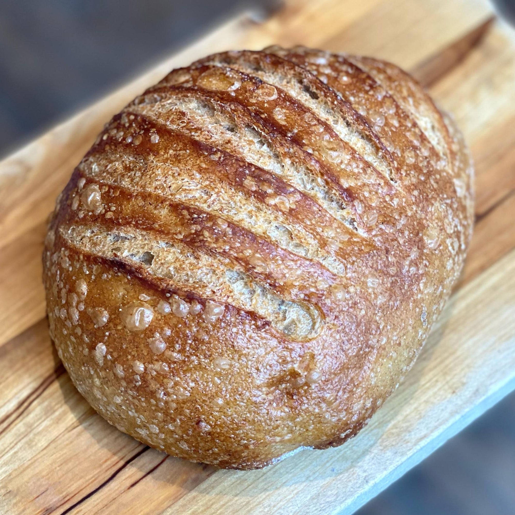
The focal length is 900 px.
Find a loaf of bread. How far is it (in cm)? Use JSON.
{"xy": [256, 254], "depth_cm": 40.2}
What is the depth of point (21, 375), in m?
0.464
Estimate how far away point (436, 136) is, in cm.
45.6
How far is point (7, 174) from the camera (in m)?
0.513
